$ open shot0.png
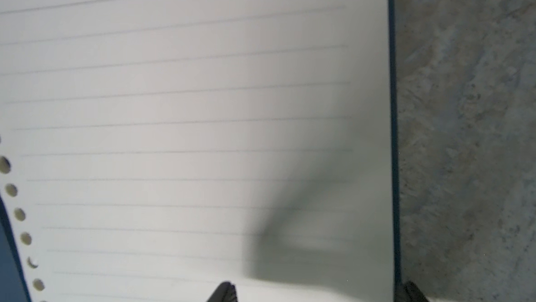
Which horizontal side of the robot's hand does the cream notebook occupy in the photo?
left
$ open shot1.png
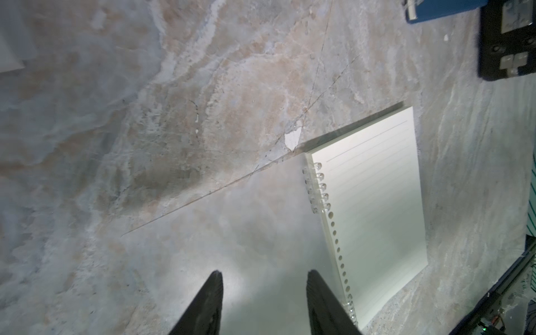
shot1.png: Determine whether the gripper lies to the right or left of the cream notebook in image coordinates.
left
